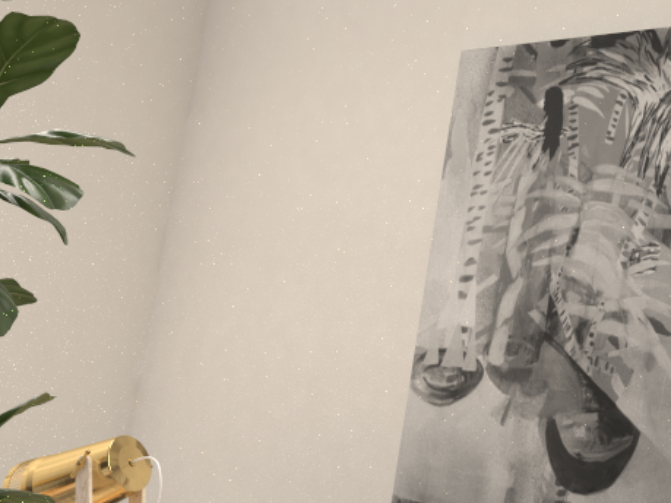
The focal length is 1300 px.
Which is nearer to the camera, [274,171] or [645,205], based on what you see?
[645,205]

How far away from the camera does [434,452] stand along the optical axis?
310cm

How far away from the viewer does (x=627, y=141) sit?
2.95m

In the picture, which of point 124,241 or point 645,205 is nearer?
point 645,205

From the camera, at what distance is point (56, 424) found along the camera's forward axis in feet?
12.2

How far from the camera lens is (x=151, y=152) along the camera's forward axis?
13.0ft

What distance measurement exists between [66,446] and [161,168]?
2.95 ft

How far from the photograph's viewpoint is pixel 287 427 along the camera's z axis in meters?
3.50

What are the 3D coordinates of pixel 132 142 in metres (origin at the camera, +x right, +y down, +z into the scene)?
(-0.62, -0.33, 3.91)

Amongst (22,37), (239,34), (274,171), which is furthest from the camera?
(239,34)

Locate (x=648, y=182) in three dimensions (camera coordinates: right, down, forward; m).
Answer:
(0.68, -0.15, 2.89)

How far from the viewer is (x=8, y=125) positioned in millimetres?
3576

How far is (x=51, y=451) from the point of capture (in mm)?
3710

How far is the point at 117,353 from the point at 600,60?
169 centimetres

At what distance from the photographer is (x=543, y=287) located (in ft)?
9.87

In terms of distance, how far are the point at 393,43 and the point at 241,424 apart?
1.13 m

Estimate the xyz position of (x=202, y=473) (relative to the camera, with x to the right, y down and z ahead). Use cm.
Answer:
(-38, 63, 367)

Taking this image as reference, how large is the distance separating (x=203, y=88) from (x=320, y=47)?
0.49 meters

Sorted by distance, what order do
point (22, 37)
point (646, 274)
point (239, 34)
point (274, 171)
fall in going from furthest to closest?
point (239, 34)
point (274, 171)
point (646, 274)
point (22, 37)

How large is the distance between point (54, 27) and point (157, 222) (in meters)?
3.24

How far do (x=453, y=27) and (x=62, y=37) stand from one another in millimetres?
2719

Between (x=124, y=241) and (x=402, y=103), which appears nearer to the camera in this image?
(x=402, y=103)

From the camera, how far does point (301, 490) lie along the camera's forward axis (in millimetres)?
3413
